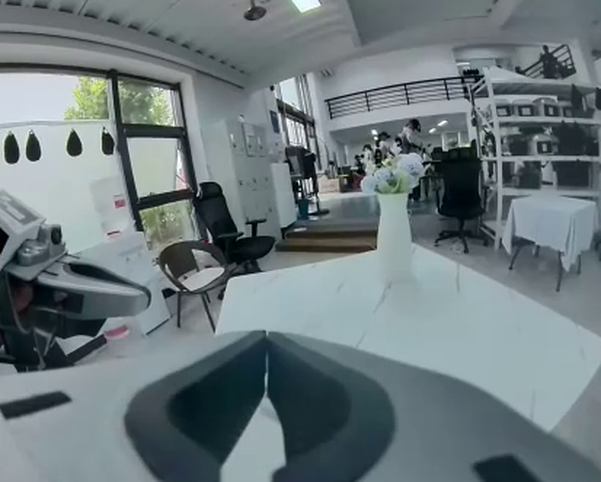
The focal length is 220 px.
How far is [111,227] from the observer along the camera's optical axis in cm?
132.7

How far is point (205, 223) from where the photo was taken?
6.489 feet

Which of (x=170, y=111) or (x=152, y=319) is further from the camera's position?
(x=170, y=111)

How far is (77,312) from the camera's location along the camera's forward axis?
123 millimetres

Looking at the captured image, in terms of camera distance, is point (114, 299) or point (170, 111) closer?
point (114, 299)

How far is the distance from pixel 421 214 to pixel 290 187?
6.801 ft

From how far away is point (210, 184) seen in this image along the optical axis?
6.778ft

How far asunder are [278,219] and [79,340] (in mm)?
2821

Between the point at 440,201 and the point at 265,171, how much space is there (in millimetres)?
2487

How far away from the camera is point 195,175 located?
2.635 metres

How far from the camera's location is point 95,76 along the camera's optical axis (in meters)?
1.285

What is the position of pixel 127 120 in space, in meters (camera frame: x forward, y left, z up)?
(1.759, 1.880, 1.329)

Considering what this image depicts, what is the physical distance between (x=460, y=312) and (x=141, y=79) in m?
3.283

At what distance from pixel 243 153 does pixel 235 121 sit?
408 millimetres

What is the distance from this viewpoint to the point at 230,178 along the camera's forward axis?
7.950 feet

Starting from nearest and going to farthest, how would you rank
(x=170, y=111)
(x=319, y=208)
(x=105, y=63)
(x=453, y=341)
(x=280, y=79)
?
(x=453, y=341)
(x=105, y=63)
(x=170, y=111)
(x=280, y=79)
(x=319, y=208)

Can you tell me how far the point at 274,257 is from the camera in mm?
2977

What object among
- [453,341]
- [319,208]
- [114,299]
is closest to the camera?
[114,299]

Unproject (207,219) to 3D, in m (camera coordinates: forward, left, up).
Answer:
(1.997, 0.902, 0.207)

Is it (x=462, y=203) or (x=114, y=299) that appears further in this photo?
(x=462, y=203)

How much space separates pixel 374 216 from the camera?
345.6 centimetres

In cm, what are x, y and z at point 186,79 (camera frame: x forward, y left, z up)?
(216.4, 141.4, 208.9)

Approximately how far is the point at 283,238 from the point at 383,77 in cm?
413.8
